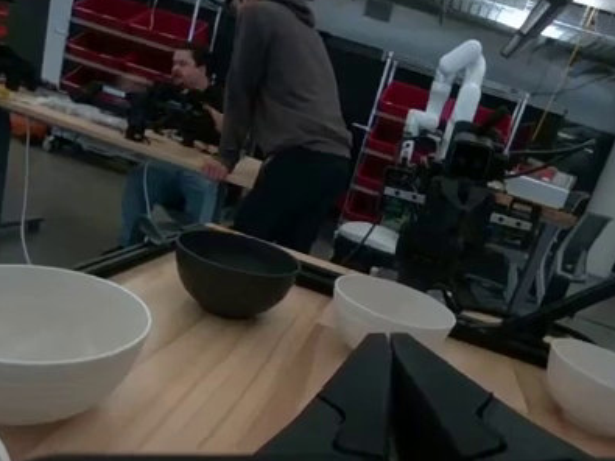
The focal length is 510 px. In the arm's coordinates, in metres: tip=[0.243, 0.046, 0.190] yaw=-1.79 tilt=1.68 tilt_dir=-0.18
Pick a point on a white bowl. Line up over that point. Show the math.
White bowl: at (22, 334)
Where the gripper would land: below the image
Error right in the image: about -0.229 m
Error up in the image: about 0.269 m
Image right, in the arm's axes = (cos(yaw), sin(yaw)) = (cos(-1.79), sin(-1.79)) = (-0.217, -0.976)
Image up, in the arm's axes = (-sin(yaw), cos(yaw)) = (0.976, -0.217)
Move = error right * image right + error up * image up = -0.229 * (-0.217, -0.976) + 0.269 * (0.976, -0.217) = (0.312, 0.165) m
New position = tip + move = (0.243, 0.046) + (0.312, 0.165) = (0.555, 0.211) m
Distance to move = sqrt(0.312^2 + 0.165^2) = 0.353 m
Lined up before the move (within 0.02 m)? 0.353 >= 0.02, so no
